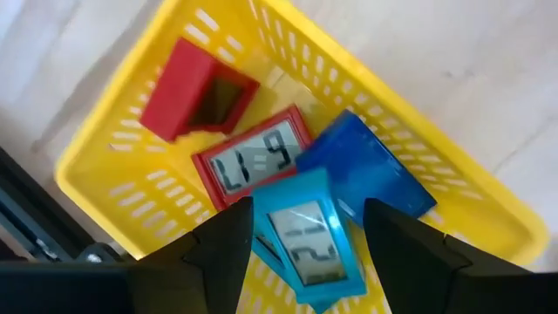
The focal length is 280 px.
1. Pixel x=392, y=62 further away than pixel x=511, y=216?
Yes.
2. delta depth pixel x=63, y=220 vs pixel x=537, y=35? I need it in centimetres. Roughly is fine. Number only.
4
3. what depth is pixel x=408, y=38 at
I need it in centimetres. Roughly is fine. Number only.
15
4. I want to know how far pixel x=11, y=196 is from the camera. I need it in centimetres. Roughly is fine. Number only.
18
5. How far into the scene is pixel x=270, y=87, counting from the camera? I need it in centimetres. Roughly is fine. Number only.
16
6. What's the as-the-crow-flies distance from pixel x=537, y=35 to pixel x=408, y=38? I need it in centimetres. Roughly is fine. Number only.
6
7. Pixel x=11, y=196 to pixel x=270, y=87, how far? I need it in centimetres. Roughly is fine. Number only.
18
